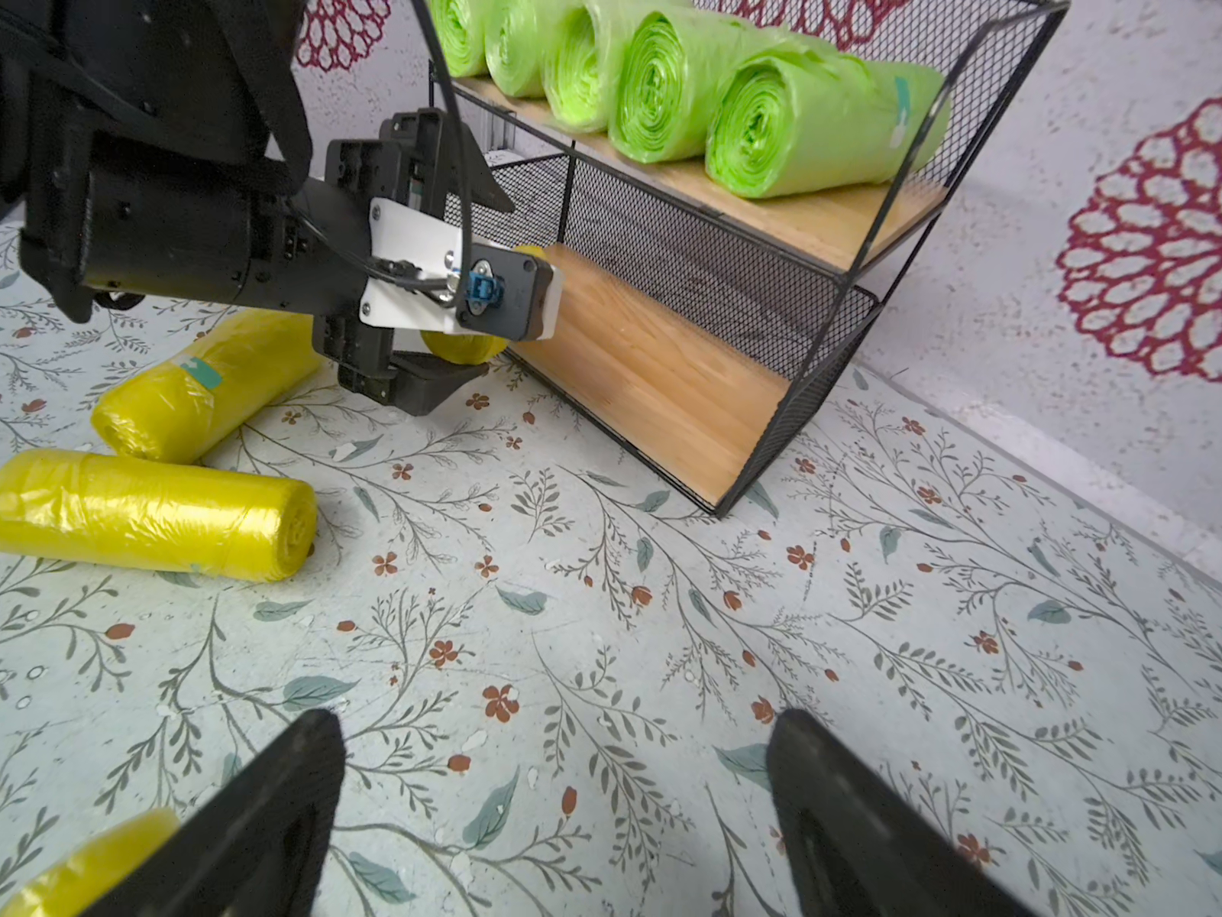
Prompt: Which side of the yellow trash-bag roll at (114, 510) is the inner side, facing the green roll at (822, 119), in the image, left or right?
Response: Right.

Prompt: To keep a tool well away from the green roll at (822, 119), on which side of the yellow trash-bag roll at (114, 510) should it wait, left or right in the image?
Response: Left.

Prompt: If you slide a sheet of paper up over the printed photo from its bottom edge, which of the yellow trash-bag roll at (114, 510) or the green roll at (822, 119) gets hidden first?
Response: The yellow trash-bag roll.

